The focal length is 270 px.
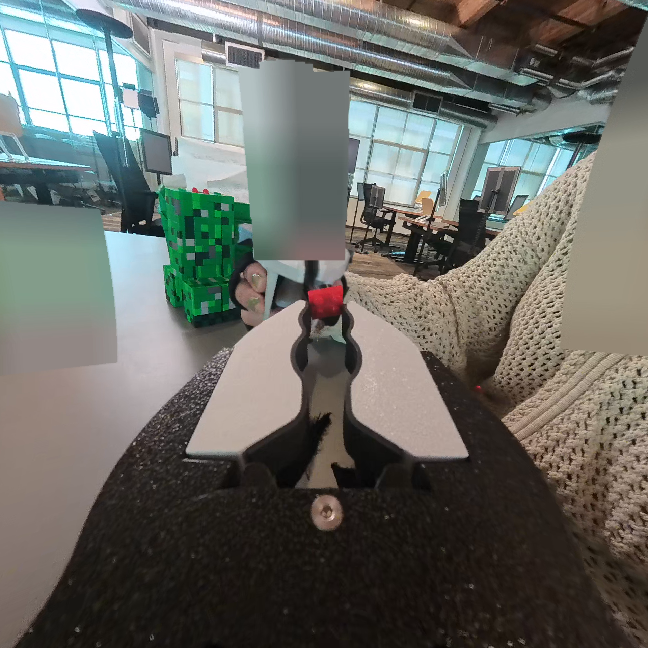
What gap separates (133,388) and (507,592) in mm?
261

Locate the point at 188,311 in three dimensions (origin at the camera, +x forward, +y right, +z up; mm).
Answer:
(329, -165, 15)

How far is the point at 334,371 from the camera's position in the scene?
28.9 centimetres

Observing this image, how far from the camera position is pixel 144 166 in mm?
2260

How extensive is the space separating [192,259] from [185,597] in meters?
0.330

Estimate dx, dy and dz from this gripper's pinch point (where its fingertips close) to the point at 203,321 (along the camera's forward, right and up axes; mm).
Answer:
(182, -145, -6)

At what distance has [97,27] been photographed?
7.939ft

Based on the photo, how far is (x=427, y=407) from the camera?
7.4cm

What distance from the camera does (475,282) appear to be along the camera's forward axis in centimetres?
35.6

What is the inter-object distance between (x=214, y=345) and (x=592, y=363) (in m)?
0.350

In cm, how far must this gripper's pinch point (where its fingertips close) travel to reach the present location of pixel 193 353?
19.6

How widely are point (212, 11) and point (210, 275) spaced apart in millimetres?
5526

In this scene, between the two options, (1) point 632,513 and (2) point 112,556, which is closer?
(2) point 112,556

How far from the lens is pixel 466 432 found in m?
0.068

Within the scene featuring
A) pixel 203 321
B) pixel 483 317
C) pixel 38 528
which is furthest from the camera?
pixel 483 317

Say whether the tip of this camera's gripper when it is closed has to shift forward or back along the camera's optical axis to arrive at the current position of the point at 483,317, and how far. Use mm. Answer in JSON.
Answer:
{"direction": "forward", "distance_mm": 206}

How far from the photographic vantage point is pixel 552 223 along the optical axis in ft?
0.985

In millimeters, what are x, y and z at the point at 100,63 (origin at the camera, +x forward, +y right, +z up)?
(4134, -3400, 3965)

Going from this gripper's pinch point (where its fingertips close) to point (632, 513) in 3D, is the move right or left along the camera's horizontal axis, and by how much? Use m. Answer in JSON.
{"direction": "right", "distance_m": 0.208}

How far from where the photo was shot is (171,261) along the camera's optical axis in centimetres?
33.4

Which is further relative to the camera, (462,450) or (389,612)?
(462,450)

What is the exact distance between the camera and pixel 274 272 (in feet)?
0.528

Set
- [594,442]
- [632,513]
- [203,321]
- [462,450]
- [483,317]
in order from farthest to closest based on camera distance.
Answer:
[483,317] > [203,321] > [594,442] > [632,513] > [462,450]

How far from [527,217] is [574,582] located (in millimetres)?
387

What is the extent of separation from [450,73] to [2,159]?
17.916 ft

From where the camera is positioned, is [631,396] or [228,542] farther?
[631,396]

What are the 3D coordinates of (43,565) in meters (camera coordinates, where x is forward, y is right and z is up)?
(0.123, -0.126, -0.109)
